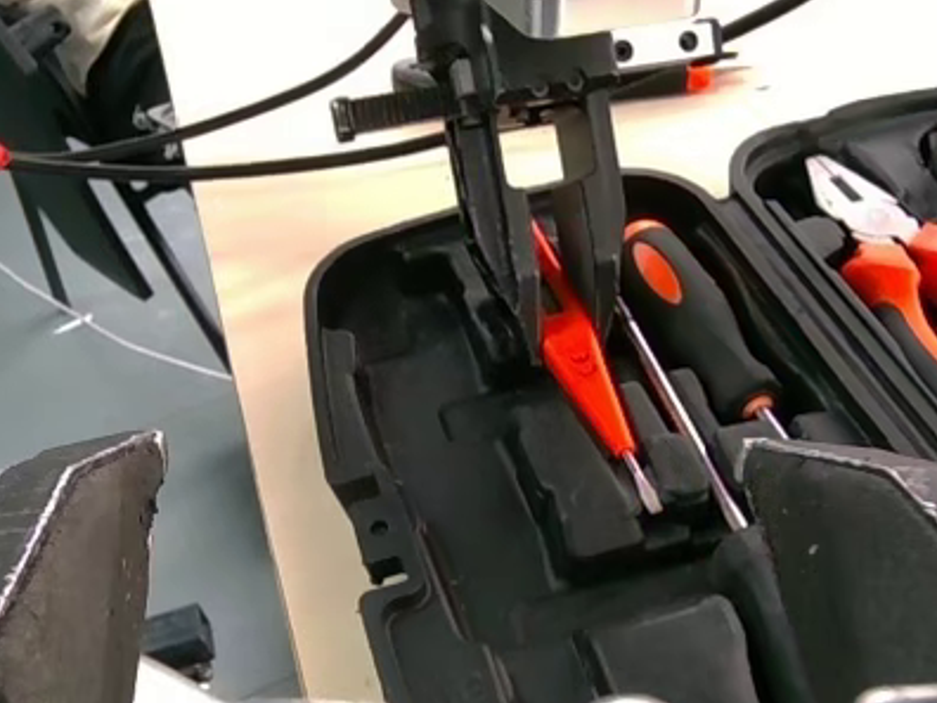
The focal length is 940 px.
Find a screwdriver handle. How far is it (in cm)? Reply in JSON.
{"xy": [677, 304], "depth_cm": 28.1}
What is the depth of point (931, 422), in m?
0.238
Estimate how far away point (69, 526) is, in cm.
7.5
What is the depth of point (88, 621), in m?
0.076
